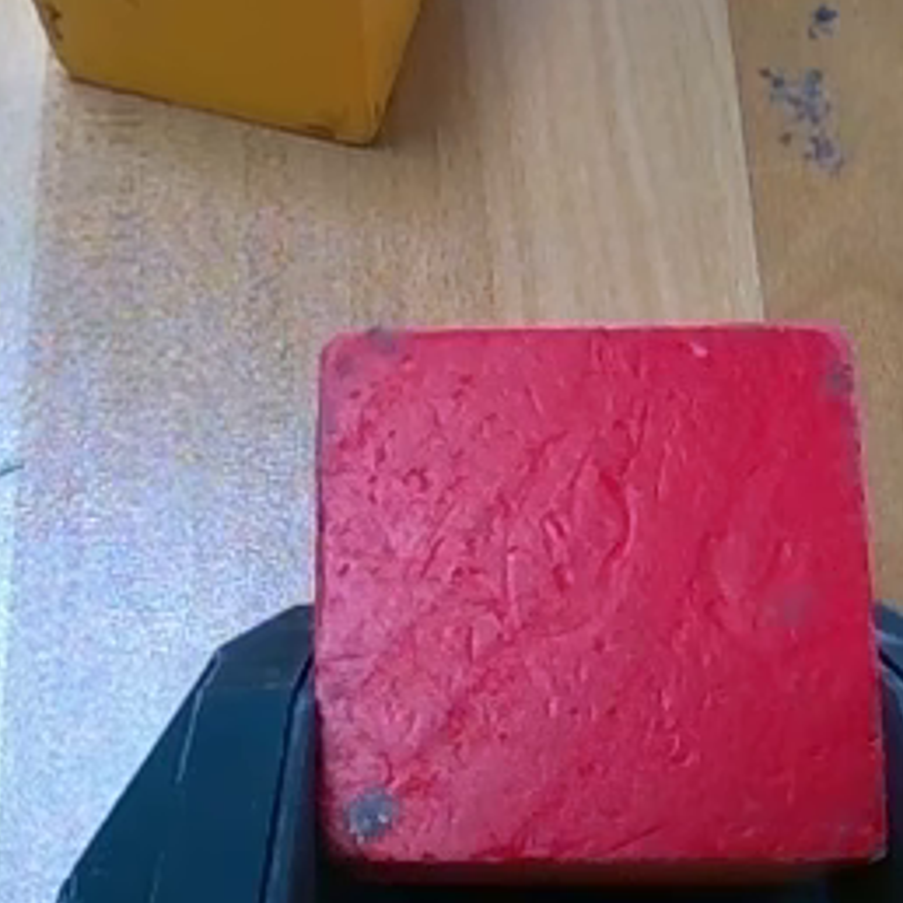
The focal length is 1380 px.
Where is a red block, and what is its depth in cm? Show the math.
Pixel: (596, 600)
Opposite edges: (315, 609), (872, 601)
Size in the image = sqrt((872 - 315)**2 + (609 - 601)**2) = 557 px
Actual size ~ 4.2 cm
Distance = focal length * actual size / size in the image = 1380 * 4.2 / 557 = 10.4 cm
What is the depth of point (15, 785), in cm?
13.8
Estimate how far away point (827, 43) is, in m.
0.166
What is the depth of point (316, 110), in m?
0.157
